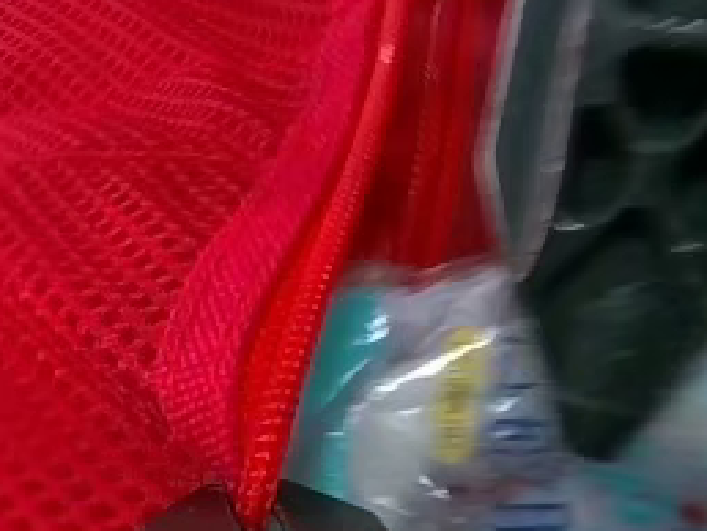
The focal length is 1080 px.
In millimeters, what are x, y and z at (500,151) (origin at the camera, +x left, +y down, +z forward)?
(-12, -10, 101)

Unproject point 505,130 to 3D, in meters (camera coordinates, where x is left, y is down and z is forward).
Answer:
(-0.013, -0.011, 0.099)

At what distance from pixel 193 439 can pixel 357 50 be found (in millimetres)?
57

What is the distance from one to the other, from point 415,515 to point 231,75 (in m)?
0.075

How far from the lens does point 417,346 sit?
113 millimetres

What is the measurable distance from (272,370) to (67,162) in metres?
0.062

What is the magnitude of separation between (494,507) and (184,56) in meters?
0.087

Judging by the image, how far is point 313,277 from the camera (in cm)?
11.1

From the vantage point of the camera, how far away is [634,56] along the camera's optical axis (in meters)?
0.092

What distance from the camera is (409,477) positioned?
0.355ft

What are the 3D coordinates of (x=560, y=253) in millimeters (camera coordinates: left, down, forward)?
(-18, -1, 100)

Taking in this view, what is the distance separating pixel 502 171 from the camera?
0.330 feet

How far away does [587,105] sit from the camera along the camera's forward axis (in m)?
0.094

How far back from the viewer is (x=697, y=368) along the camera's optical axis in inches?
4.20

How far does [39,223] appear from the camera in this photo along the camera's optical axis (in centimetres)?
14.1

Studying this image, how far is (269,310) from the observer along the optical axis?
0.352 ft

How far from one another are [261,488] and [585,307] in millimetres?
33
